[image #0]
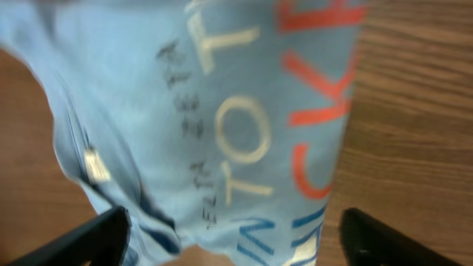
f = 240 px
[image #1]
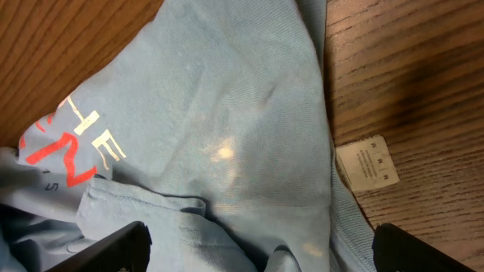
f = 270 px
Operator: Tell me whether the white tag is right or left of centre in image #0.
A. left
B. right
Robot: A
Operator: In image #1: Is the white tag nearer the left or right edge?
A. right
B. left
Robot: A
